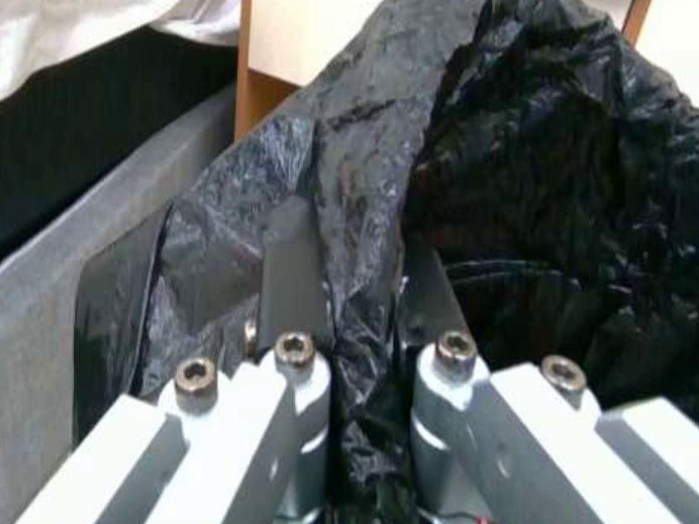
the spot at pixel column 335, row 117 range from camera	0.134 m
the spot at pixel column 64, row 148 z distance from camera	0.442 m
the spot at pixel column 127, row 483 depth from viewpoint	0.071 m
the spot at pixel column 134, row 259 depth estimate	0.148 m
